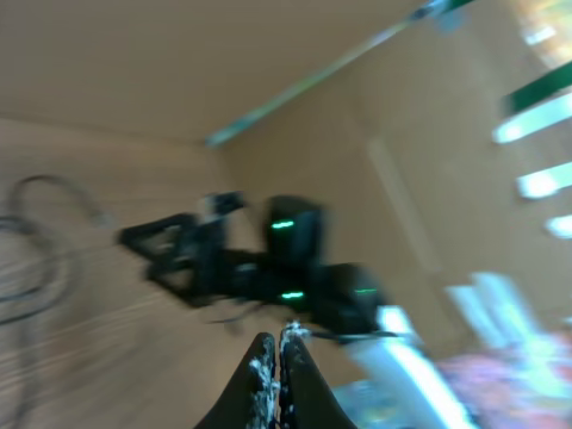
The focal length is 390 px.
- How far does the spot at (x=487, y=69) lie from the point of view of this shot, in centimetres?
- Approximately 91.0 centimetres.
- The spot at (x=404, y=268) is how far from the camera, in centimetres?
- 102.7 centimetres from the camera.
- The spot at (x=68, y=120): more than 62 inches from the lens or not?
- nope
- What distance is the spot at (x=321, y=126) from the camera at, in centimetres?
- The spot at (x=321, y=126) sits about 108.3 centimetres away.
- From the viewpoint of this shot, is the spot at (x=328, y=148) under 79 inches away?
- yep
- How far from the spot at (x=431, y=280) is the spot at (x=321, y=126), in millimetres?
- 507 millimetres
